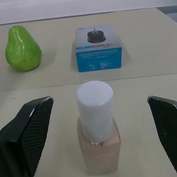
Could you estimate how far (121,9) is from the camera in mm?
595

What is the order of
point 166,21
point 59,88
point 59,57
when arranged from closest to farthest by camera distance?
point 59,88 < point 59,57 < point 166,21

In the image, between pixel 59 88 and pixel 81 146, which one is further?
pixel 59 88

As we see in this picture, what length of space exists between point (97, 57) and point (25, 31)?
0.522ft

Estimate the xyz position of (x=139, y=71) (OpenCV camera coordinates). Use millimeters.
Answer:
(98, -33, 275)

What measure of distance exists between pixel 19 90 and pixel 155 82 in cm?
24.4

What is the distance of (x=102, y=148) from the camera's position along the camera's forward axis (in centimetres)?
11.5

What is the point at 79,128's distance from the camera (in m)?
0.123

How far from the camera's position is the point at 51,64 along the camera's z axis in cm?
32.0

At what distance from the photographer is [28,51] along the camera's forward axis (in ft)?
0.919

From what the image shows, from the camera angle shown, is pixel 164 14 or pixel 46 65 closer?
pixel 46 65

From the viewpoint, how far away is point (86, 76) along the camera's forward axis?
0.913 feet

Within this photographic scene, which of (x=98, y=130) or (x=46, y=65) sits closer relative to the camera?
(x=98, y=130)

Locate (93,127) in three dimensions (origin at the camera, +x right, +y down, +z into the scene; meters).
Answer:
(0.003, 0.027, 0.101)

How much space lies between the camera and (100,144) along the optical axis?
113mm

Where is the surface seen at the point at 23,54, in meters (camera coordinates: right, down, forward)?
(-0.124, -0.065, 0.273)

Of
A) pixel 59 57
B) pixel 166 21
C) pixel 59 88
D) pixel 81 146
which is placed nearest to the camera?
pixel 81 146

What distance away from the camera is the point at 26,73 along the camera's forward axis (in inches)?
11.94

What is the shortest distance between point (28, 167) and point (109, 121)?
56mm

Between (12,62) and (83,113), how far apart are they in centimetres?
23.9

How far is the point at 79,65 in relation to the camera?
0.902ft

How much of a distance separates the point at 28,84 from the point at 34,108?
22.6 centimetres

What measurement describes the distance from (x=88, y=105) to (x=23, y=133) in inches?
1.51
